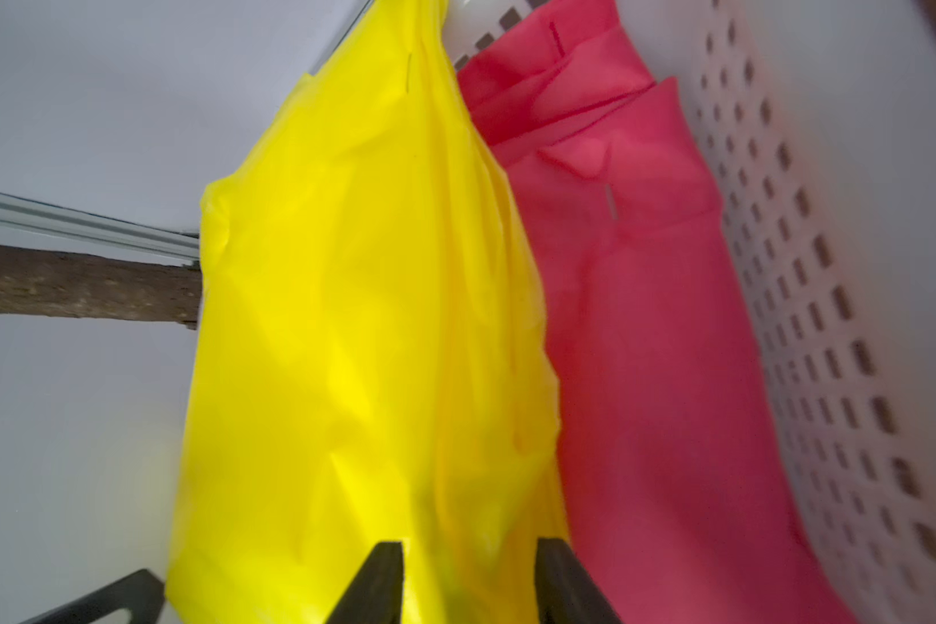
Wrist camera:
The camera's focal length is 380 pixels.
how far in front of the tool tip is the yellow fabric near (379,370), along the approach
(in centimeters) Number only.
3.2
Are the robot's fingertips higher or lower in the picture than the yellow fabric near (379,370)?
lower
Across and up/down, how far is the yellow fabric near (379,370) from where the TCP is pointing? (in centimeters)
left 2.4, then up 3.4
